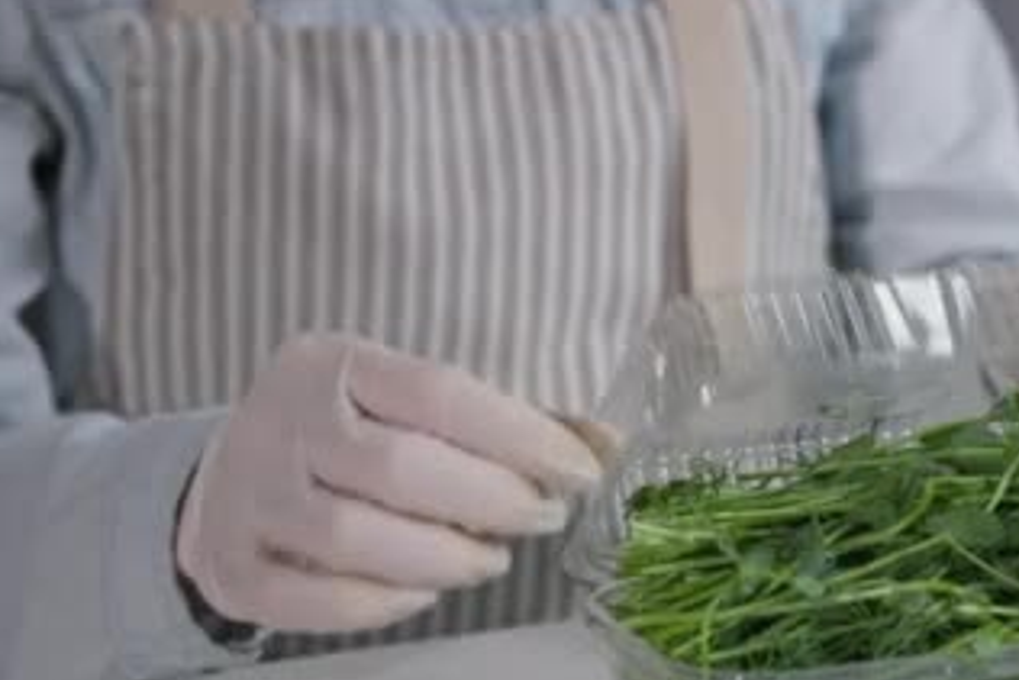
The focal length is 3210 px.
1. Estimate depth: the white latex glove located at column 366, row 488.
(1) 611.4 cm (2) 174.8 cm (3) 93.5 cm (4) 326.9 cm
3
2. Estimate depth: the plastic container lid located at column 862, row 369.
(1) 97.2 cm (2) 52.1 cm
1
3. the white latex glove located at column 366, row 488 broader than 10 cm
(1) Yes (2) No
2
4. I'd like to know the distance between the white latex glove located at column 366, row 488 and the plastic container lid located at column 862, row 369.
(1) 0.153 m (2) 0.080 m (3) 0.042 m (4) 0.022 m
1
